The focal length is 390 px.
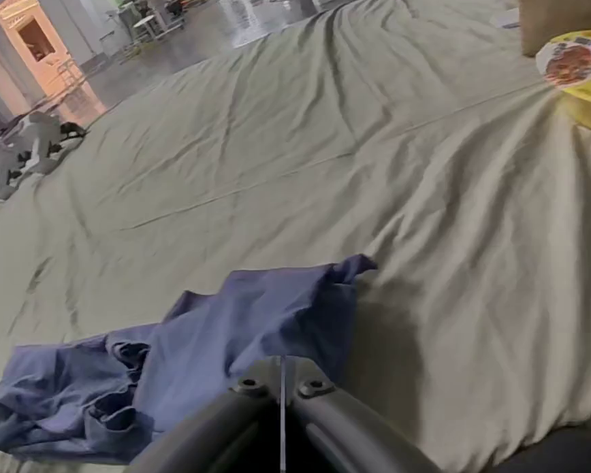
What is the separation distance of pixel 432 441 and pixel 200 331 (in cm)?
18.3

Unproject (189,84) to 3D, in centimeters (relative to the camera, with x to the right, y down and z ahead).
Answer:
(-28.6, -40.8, 96.7)

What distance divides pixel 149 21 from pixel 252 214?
5792mm

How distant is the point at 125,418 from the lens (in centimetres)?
27.7

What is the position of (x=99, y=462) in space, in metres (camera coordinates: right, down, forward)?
(-0.174, 0.210, 0.287)

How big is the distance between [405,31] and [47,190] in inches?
36.18

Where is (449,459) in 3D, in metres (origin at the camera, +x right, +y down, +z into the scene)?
(0.098, 0.144, 0.211)

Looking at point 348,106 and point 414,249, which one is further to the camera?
point 348,106

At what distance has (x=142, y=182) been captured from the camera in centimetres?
63.8

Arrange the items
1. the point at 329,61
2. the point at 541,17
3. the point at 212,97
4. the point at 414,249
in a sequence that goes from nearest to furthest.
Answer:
the point at 414,249 → the point at 541,17 → the point at 329,61 → the point at 212,97

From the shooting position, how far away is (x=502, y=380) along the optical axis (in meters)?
0.230

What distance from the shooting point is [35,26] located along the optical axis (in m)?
5.471

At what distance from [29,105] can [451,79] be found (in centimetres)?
832.1

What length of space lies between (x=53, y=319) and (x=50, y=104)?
6.812 metres

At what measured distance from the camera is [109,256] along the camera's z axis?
51.2 cm

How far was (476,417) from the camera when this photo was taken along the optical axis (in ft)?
0.727

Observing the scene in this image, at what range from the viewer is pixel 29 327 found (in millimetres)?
468

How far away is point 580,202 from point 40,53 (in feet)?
27.252

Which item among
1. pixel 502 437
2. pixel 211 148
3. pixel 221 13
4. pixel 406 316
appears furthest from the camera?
pixel 221 13

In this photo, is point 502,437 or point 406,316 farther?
point 406,316

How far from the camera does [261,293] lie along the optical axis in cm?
28.5

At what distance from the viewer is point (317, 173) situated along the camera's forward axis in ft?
1.528

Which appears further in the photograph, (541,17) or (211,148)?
(211,148)
